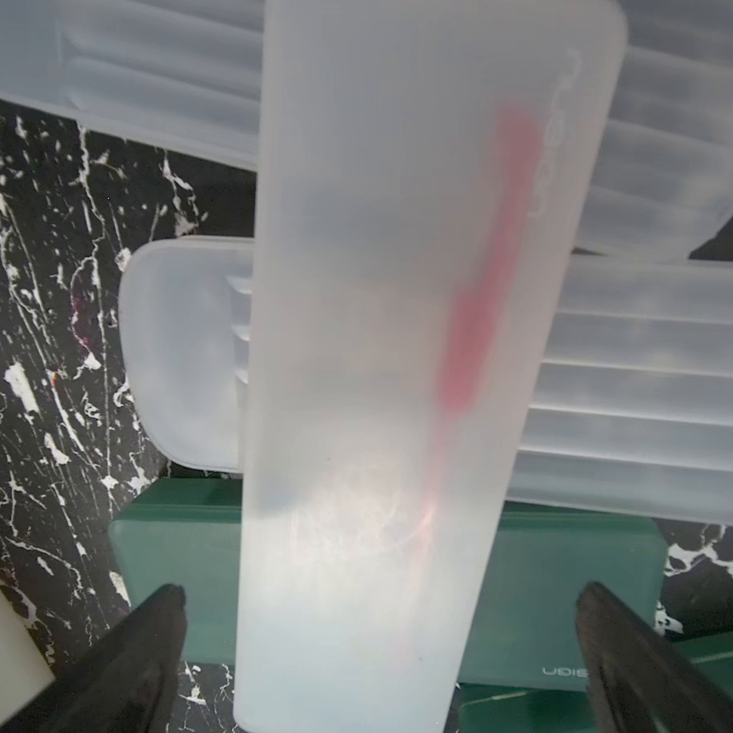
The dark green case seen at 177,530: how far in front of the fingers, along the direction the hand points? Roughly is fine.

2 inches

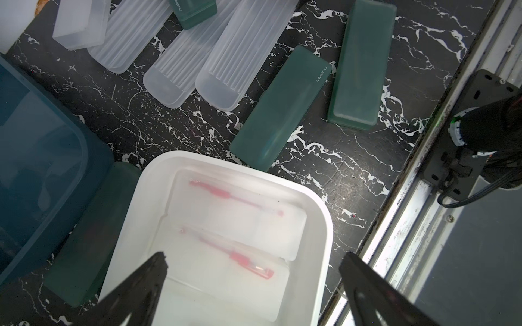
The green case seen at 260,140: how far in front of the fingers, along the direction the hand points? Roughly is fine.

8 inches

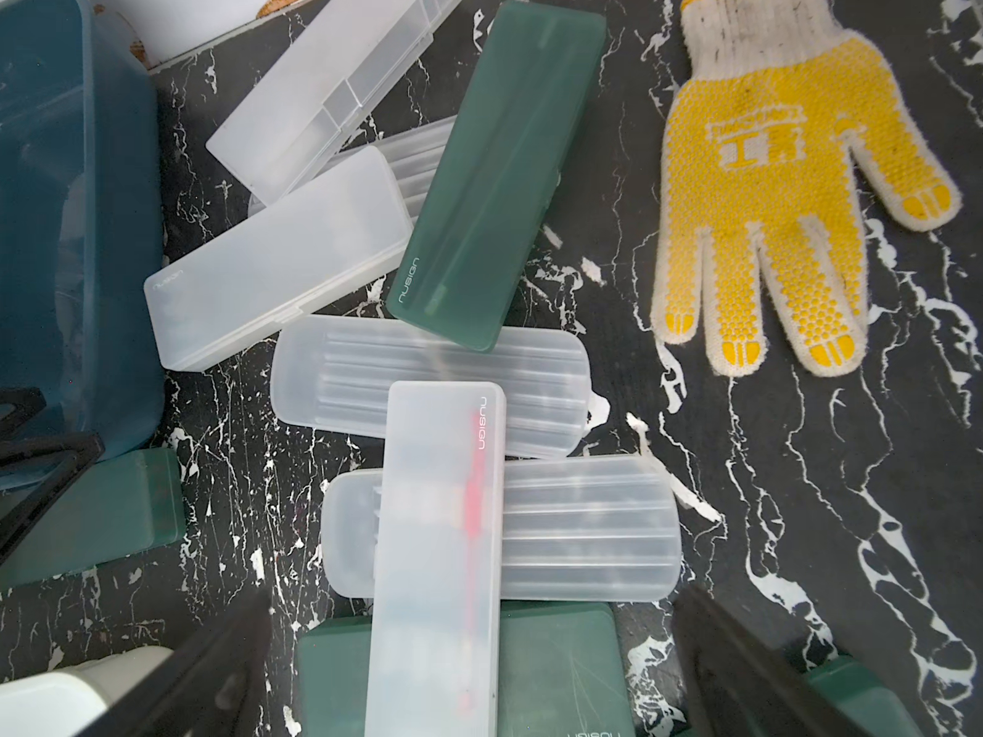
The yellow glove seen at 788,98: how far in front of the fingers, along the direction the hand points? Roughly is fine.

9 inches

